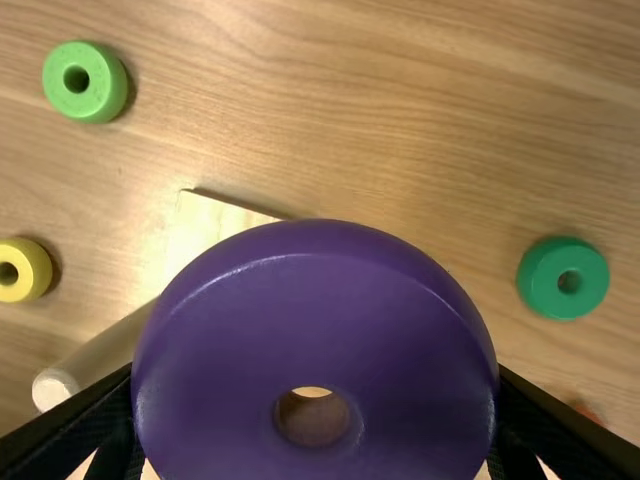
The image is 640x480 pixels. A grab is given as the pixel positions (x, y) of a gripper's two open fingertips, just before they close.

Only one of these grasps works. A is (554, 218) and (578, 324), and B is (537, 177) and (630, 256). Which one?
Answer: A

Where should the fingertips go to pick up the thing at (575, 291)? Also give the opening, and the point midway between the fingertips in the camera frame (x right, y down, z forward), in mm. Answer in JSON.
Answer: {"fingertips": [[528, 323], [584, 224]], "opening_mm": 79, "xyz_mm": [171, 24, 271]}

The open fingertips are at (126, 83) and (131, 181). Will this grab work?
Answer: No

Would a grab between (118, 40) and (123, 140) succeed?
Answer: No

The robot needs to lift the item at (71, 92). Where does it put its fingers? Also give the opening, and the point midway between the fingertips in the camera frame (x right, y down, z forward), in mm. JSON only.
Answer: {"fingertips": [[80, 136], [106, 32]], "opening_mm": 72, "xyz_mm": [-152, -108, 265]}

